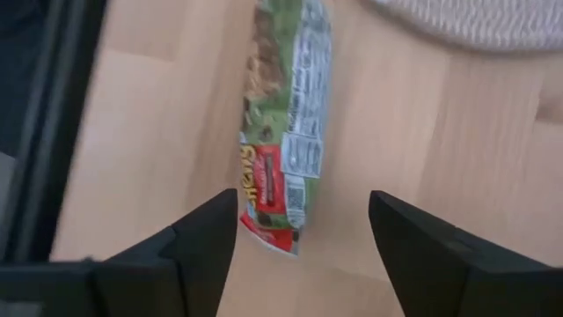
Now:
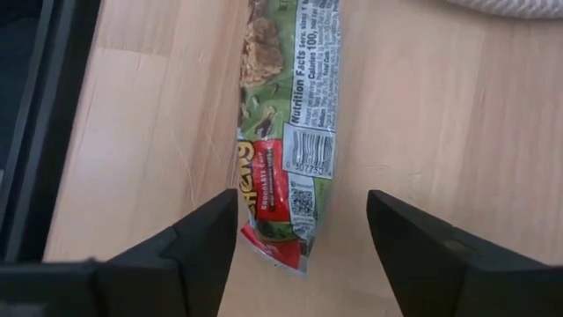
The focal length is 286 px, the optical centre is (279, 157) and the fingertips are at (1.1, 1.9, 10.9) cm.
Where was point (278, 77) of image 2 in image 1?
[278, 91]
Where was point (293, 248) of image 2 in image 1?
[286, 235]
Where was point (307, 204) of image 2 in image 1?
[299, 200]
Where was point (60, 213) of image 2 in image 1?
[71, 201]
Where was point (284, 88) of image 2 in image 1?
[283, 101]
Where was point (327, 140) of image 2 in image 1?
[317, 146]
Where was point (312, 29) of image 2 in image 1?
[308, 51]
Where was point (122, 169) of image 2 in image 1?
[131, 161]
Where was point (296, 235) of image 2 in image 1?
[290, 225]
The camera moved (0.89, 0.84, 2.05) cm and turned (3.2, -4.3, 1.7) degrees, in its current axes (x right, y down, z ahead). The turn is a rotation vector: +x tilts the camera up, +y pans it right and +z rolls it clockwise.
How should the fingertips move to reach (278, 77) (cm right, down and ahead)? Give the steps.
Match in image 1: (278, 91)
Lens distortion: small
Corrected for the turn = (278, 91) rotated by (-3.2, 4.3, -1.7) degrees = (298, 107)
Disparity in y = 107 − 77 = 30 px
Pixels from centre = 107 − 157 = -50 px
Depth = (focal length × move down − pixels from centre × move ahead) / disparity = (286 × 0.84 − (-50) × 2.05) / 30 = (240.24 − (-102.5)) / 30 = 342.74 / 30 = 11.4 cm
Right of the camera = (x − centre x) × depth / focal length = (278 − 279) × 11.4 / 286 = 0.0 cm
Down from the camera = (y − centre y) × depth / focal length = (77 − 157) × 11.4 / 286 = -3.2 cm
Offset = (right, down, depth) − fingertips = (0.0, -3.2, 11.4) − (1.1, 1.9, 10.9) = (-1.1, -5.1, 0.5) cm
Between the fingers? no
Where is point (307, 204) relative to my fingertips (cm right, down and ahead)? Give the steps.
Match in image 1: (299, 200)
Lens distortion: small
Corrected for the turn = (299, 200) rotated by (-3.2, 4.3, -1.7) degrees = (323, 216)
Disparity in x = 323 − 307 = 16 px
Pixels from centre = 323 − 279 = 44 px
Depth = (focal length × move right − pixels from centre × move ahead) / disparity = (286 × 0.89 − 44 × 2.05) / 16 = (254.54 − 90.2) / 16 = 164.34 / 16 = 10.3 cm
Right of the camera = (x − centre x) × depth / focal length = (307 − 279) × 10.3 / 286 = 1.0 cm
Down from the camera = (y − centre y) × depth / focal length = (204 − 157) × 10.3 / 286 = 1.7 cm
Offset = (right, down, depth) − fingertips = (1.0, 1.7, 10.3) − (1.1, 1.9, 10.9) = (-0.1, -0.2, -0.6) cm
Between the fingers? yes
